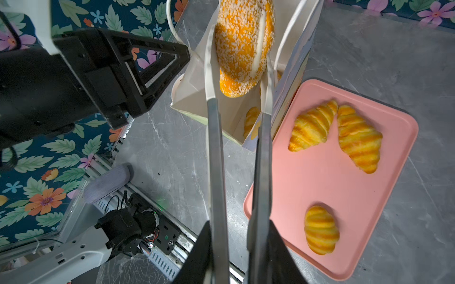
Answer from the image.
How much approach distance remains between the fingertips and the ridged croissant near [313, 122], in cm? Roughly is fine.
roughly 28 cm

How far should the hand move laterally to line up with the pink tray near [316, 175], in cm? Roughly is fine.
20 cm to the right

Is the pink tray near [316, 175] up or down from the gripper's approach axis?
down

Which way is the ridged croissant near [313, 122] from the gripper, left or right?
right

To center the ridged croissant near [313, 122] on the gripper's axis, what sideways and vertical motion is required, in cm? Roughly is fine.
18 cm to the right, 5 cm down

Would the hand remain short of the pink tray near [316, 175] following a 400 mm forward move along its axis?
nope

